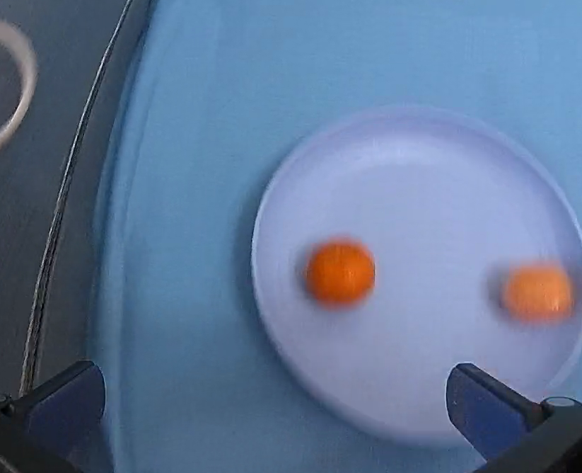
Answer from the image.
What distance separates the pale blue plate @ (408, 150) from the camera in cm? Answer in JSON.
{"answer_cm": 32.3}
between the spot at pixel (491, 64) and the spot at pixel (211, 250) which is further from camera
Answer in JSON.
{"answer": "spot at pixel (491, 64)"}
Which object lies further away from the lens, the spot at pixel (275, 185) or the spot at pixel (155, 56)? Answer in JSON.
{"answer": "spot at pixel (155, 56)"}
Would you say the spot at pixel (349, 411) is behind the spot at pixel (457, 387), depth-wise, from the camera's view? Answer in JSON.
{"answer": true}
How much distance separates the camera from the spot at pixel (438, 165) in cm? Answer in JSON.
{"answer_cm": 32.0}
In the actual world, the pale blue plate @ (408, 150) is how far from the spot at pixel (275, 185) in cm? Answer in JSON.
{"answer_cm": 9.2}
